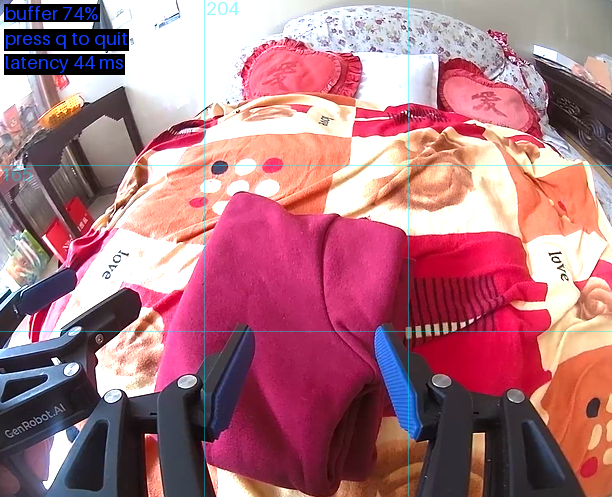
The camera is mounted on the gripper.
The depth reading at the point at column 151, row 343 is 24 centimeters.
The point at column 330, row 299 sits 20 centimeters from the camera.
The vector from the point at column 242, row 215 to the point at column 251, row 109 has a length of 40 centimeters.
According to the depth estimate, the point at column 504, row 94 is 62 centimeters from the camera.
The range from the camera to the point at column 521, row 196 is 30 centimeters.
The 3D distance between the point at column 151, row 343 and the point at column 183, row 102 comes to 157 centimeters.
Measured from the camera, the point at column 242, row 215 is 27 centimeters away.
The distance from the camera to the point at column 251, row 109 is 54 centimeters.
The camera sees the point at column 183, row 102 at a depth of 132 centimeters.
